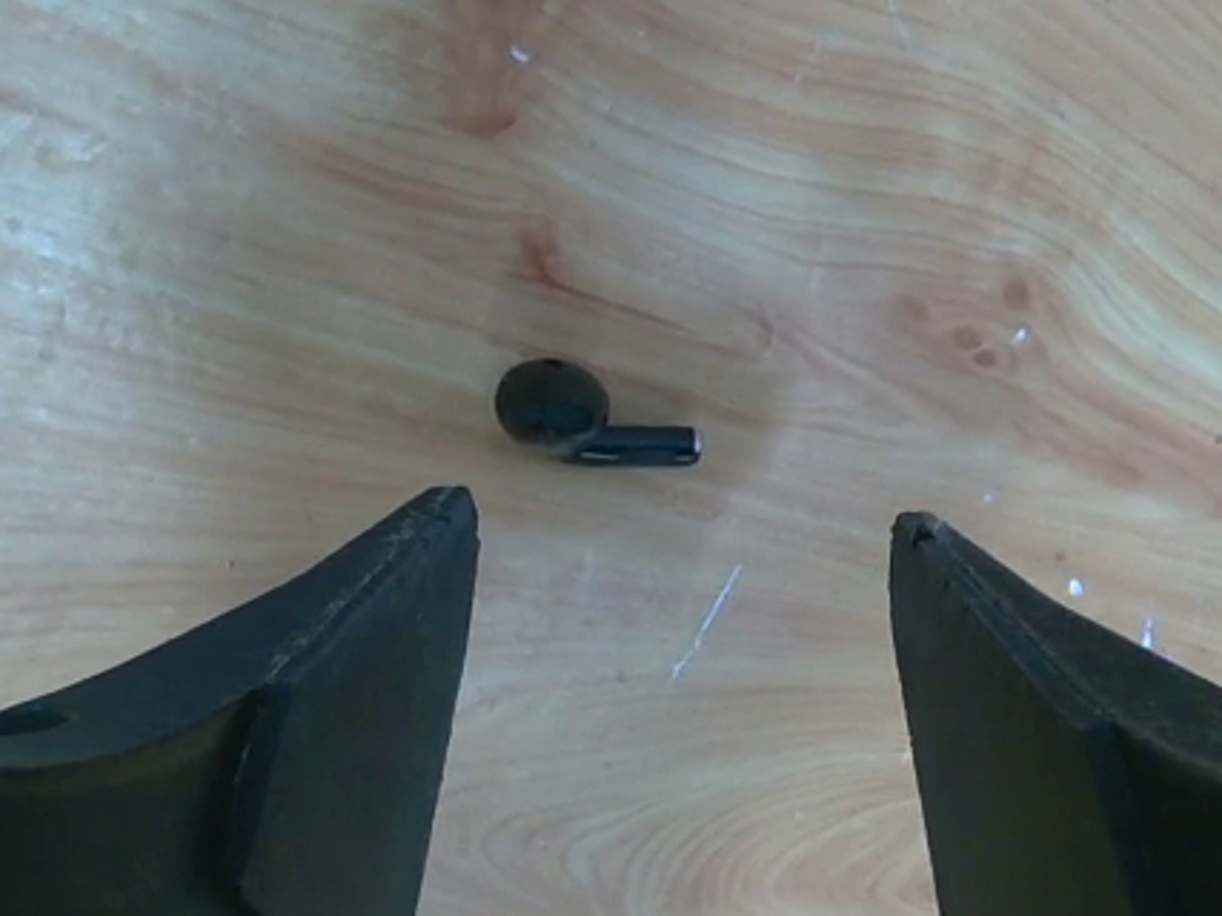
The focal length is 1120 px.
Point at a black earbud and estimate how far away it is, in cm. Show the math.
Position in the image: (550, 402)
Opposite edges: (498, 385), (696, 459)
Size in pixels = sqrt((696 - 498)**2 + (459 - 385)**2) = 211 px
True size ~ 3.2 cm
Depth = focal length * true size / size in pixels = 1120 * 3.2 / 211 = 17.0 cm
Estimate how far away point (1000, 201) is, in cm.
17.6
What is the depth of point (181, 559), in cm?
15.2
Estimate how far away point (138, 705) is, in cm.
7.8
